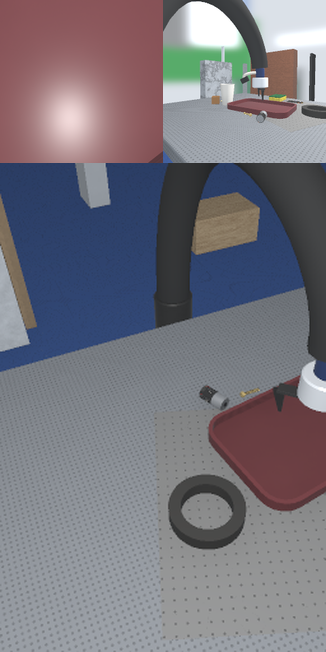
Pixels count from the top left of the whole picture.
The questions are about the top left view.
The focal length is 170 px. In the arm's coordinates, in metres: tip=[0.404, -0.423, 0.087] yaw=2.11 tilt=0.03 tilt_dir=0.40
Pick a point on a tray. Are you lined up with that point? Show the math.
Tray: pixel (69, 91)
Spot straight below the gripper: (81, 107)
Gap right in the image ≈ -0.010 m
Gap up in the image ≈ 0.015 m
Image right, in the arm's axes = (cos(yaw), sin(yaw)) = (cos(2.11), sin(2.11)) = (-0.513, 0.858)
Image up, in the arm's axes = (-sin(yaw), cos(yaw)) = (-0.858, -0.513)
Move = gap right × image right + gap up × image up = -0.010 × (-0.513, 0.858) + 0.015 × (-0.858, -0.513) = (-0.008, -0.016) m
Goal = tip + move = (0.404, -0.423) + (-0.008, -0.016) = (0.396, -0.439) m
Length of the move = √((-0.008)² + (-0.016)²) = 0.018 m
Lined up (within 0.02 m)? 0.018 < 0.02, so yes
